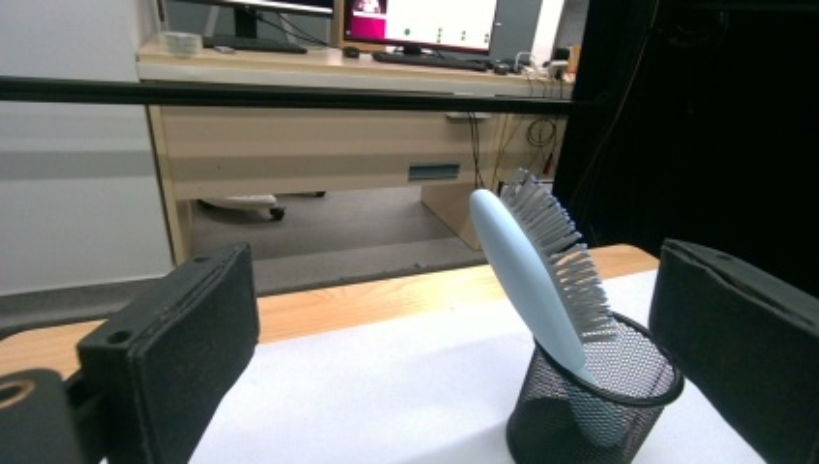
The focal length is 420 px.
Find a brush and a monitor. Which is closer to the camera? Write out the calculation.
Brush: at (537, 258), depth ≈ 18.1 cm
Monitor: at (414, 24), depth ≈ 162.3 cm
Comparison: 18.1 < 162.3
Answer: brush
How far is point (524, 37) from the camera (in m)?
4.717
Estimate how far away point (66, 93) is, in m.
0.793
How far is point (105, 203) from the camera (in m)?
1.171
